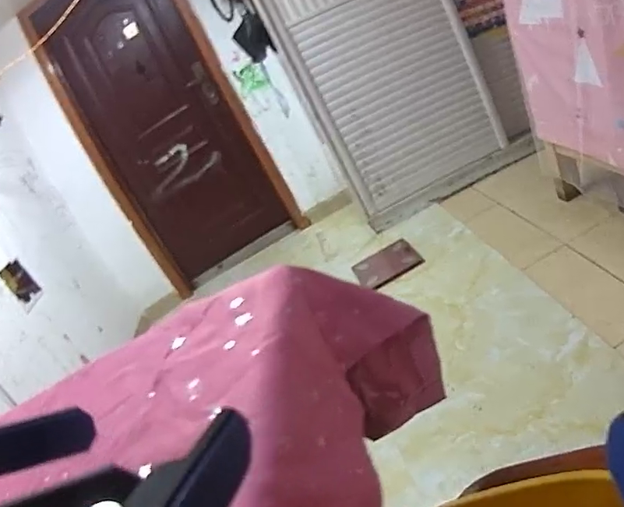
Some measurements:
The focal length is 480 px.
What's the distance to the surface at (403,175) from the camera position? roughly 216.8cm
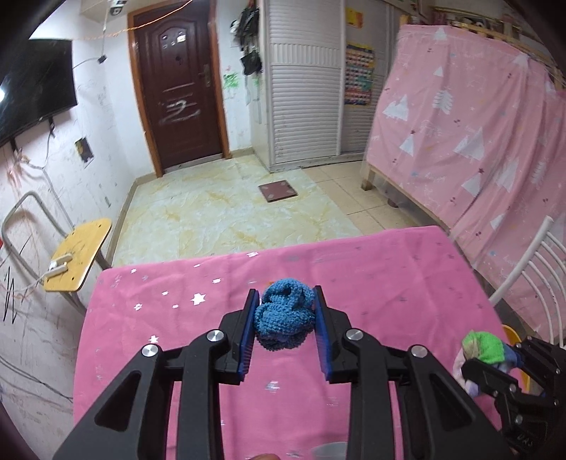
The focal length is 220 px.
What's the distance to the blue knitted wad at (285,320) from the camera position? roughly 9.7cm
